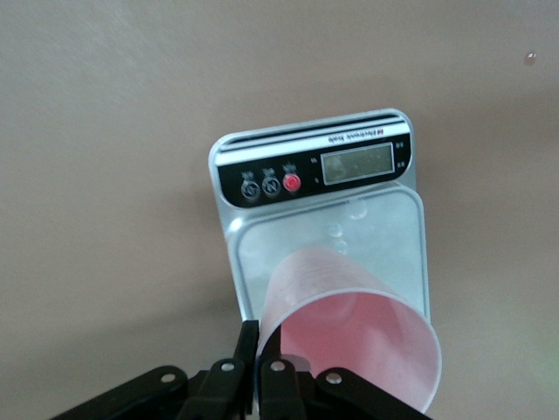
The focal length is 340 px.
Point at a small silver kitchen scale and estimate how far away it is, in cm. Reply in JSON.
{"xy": [328, 183], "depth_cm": 23.3}
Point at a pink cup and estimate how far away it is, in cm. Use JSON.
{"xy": [341, 318], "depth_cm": 21.3}
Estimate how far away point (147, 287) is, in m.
0.252
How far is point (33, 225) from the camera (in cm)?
22.4
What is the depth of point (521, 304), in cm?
33.7
